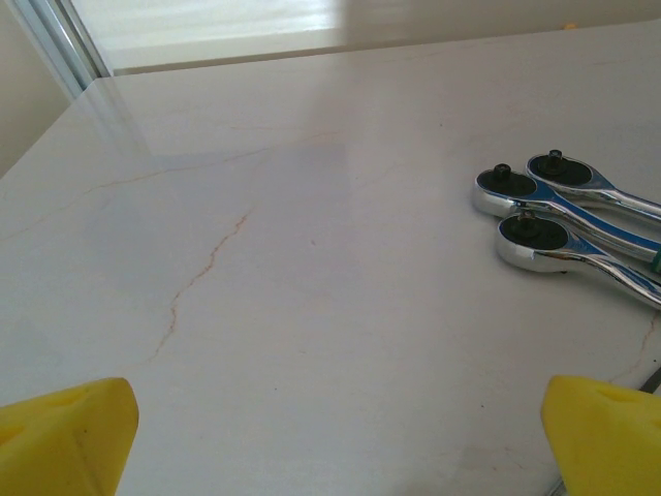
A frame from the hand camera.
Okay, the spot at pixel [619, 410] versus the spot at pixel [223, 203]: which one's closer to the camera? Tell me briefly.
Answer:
The spot at pixel [619, 410] is closer to the camera.
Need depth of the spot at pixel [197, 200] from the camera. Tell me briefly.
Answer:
Depth: 25.8cm.
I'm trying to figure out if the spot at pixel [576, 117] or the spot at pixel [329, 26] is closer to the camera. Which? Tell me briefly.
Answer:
That would be the spot at pixel [576, 117].
